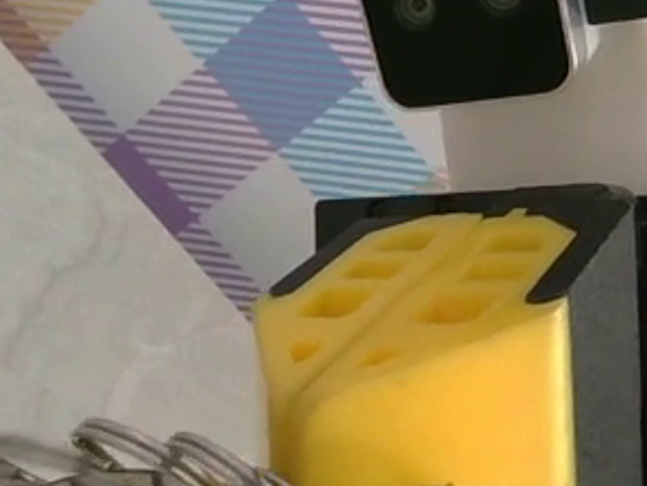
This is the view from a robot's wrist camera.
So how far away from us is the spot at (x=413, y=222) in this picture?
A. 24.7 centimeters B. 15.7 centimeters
B. 15.7 centimeters

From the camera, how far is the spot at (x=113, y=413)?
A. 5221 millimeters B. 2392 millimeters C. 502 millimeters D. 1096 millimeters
C. 502 millimeters

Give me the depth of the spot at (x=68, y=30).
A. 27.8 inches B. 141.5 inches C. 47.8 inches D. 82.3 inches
A. 27.8 inches

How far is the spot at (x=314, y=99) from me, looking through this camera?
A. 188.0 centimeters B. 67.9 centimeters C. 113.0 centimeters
B. 67.9 centimeters

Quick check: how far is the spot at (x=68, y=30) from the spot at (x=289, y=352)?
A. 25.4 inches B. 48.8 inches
A. 25.4 inches

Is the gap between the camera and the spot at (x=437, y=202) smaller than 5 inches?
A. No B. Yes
A. No

